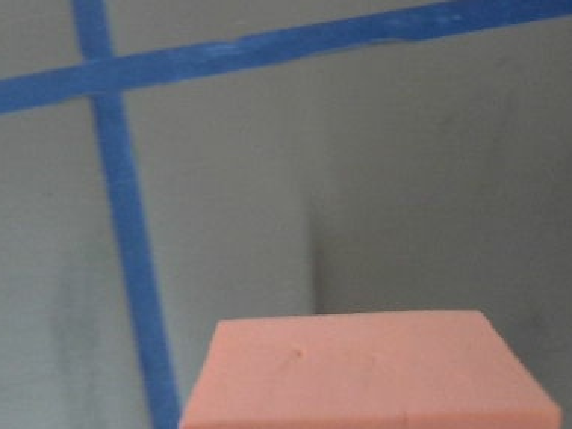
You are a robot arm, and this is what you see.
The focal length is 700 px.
Query: Depth to the spot at pixel (344, 233), please.
[A] 0.04m
[B] 0.12m
[C] 0.07m
[D] 0.21m
Result: [D] 0.21m
Query: Depth to the spot at pixel (258, 395), please.
[A] 0.09m
[B] 0.17m
[C] 0.12m
Result: [C] 0.12m
Query: Depth to the spot at pixel (83, 251), please.
[A] 0.21m
[B] 0.12m
Result: [A] 0.21m
Query: Depth to the spot at pixel (439, 162), please.
[A] 0.11m
[B] 0.06m
[C] 0.20m
Result: [C] 0.20m
Query: Depth to the spot at pixel (341, 71), please.
[A] 0.43m
[B] 0.91m
[C] 0.20m
[D] 1.92m
Result: [C] 0.20m
Query: Depth to the spot at pixel (230, 367), please.
[A] 0.14m
[B] 0.42m
[C] 0.24m
Result: [A] 0.14m
Query: Tell me the distance between the spot at pixel (439, 162) and the spot at pixel (217, 206).
[A] 0.31m
[B] 0.03m
[C] 0.07m
[D] 0.14m
Result: [C] 0.07m
